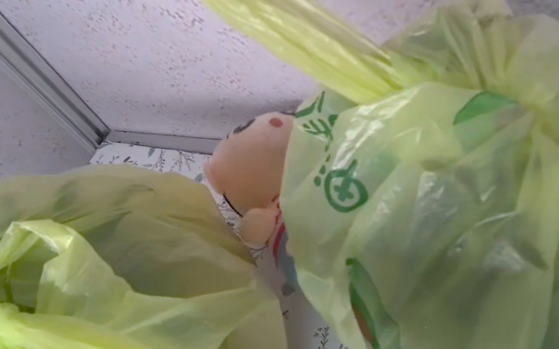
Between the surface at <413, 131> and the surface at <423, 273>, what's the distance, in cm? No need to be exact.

approx 4 cm

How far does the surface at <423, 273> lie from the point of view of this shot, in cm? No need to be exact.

15 cm, roughly.

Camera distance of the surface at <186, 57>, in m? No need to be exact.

0.49 m, roughly.

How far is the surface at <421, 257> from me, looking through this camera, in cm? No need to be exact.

Depth: 14 cm.

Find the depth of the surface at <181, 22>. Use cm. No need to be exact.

Its depth is about 45 cm.

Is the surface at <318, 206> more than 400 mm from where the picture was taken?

Nope.

